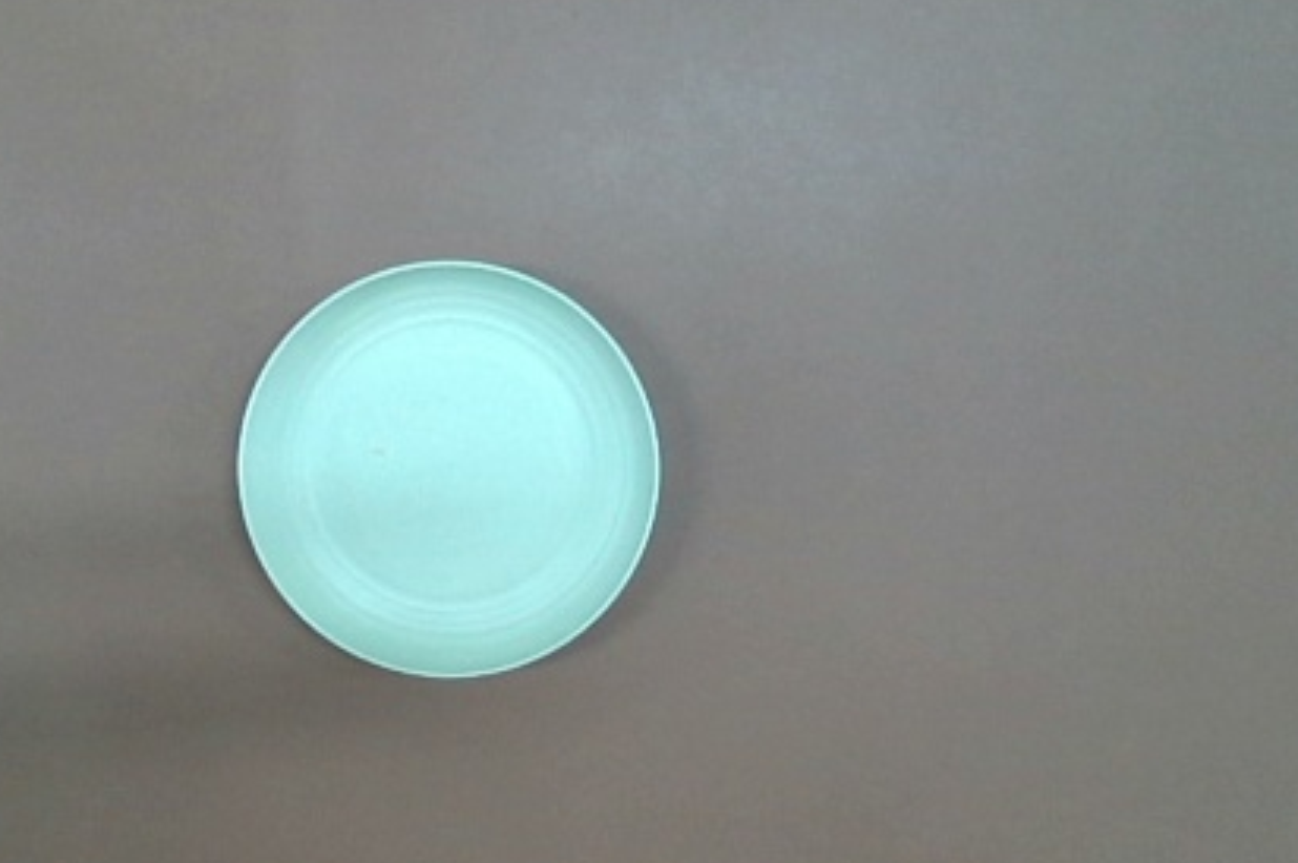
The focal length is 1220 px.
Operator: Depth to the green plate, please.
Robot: 66.2 cm from the camera.
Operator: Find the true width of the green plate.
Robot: 22.5 cm
